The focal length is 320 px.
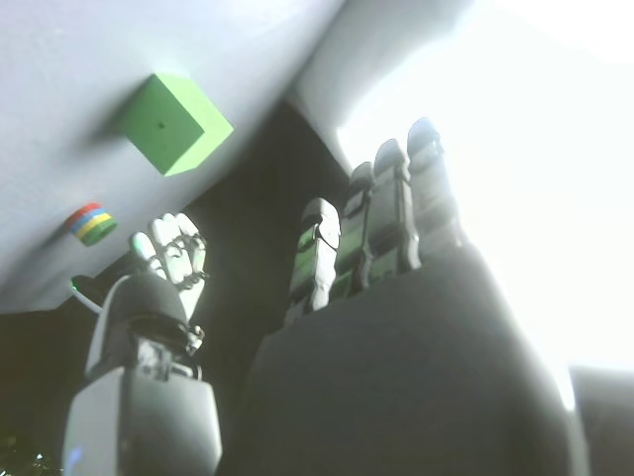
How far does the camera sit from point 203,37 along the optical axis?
0.958 feet

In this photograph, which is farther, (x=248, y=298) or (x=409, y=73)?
(x=248, y=298)

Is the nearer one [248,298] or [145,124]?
[145,124]

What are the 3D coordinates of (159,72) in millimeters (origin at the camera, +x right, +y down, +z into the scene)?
(-158, -159, 286)

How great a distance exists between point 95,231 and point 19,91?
9.50 inches

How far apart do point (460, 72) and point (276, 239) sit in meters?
0.600

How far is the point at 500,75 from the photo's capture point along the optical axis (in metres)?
0.433

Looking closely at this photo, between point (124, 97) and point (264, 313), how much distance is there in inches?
26.46

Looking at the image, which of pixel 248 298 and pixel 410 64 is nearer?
pixel 410 64

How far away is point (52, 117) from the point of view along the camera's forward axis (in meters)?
0.234

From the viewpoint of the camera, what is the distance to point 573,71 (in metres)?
0.390

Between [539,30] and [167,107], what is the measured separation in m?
0.427

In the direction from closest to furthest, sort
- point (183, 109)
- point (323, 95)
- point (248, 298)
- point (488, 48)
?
point (183, 109) → point (488, 48) → point (323, 95) → point (248, 298)

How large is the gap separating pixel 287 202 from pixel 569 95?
2.162 ft

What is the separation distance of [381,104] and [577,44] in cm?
26.3

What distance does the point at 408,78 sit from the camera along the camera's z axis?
19.12 inches

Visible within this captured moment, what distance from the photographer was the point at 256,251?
0.901 m

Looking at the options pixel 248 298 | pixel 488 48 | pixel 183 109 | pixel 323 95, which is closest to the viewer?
pixel 183 109

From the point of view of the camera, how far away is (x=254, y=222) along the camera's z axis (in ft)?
2.982

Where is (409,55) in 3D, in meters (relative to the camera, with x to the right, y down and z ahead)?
(0.099, -0.280, 0.459)

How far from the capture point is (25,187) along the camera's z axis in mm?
279

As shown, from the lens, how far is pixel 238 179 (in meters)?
0.921

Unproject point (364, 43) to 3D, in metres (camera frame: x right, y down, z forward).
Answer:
(0.037, -0.313, 0.485)
